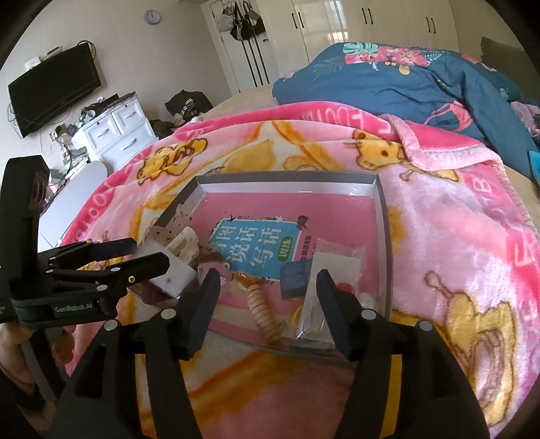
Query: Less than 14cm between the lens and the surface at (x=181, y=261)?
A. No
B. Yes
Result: A
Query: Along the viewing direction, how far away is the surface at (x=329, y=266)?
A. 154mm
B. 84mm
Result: A
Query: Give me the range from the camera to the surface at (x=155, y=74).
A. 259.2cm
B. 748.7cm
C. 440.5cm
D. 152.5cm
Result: D
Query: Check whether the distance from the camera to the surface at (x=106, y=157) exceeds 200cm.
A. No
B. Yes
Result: A
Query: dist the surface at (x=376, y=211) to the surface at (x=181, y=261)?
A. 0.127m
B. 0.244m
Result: B
